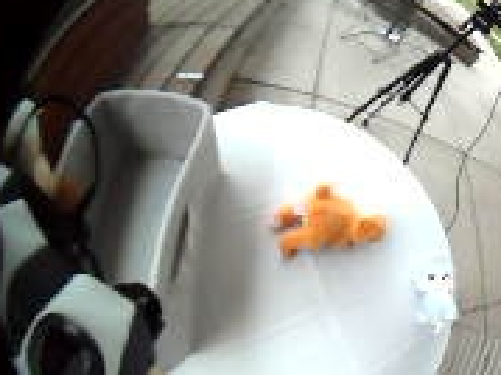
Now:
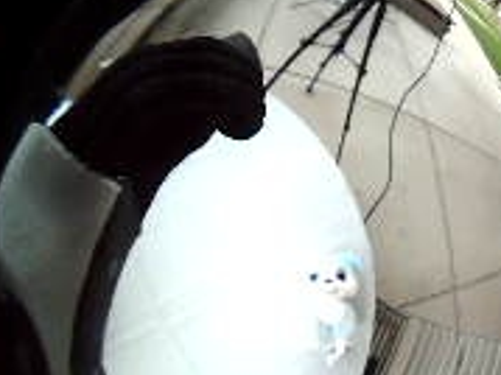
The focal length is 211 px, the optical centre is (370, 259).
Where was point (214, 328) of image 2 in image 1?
[361, 314]
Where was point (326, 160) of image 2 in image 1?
[425, 206]
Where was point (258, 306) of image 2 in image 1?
[389, 300]
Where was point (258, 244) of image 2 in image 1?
[390, 260]
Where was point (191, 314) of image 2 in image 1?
[347, 304]
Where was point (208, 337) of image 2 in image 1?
[356, 320]
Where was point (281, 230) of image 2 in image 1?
[402, 252]
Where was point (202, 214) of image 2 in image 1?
hidden
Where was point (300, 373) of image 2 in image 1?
[408, 348]
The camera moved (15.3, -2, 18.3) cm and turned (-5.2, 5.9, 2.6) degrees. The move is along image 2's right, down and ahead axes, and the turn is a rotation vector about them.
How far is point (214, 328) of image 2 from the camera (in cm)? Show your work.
Match in image 1: (361, 314)
Lens distortion: too large to triangulate
Depth: about 23.5 cm
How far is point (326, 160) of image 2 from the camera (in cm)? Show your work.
Match in image 1: (425, 206)
Lens distortion: too large to triangulate
Depth: about 33.6 cm
